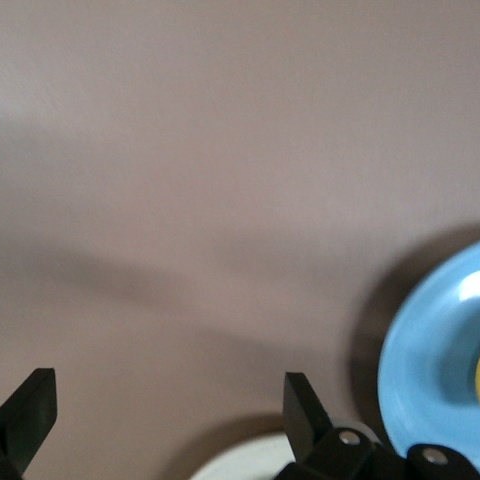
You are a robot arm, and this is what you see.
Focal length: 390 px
> What's the camera's distance to the blue plate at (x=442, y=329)?
About 251 millimetres.
> how much left or right till im lined up with the blue plate
Right 172 millimetres.
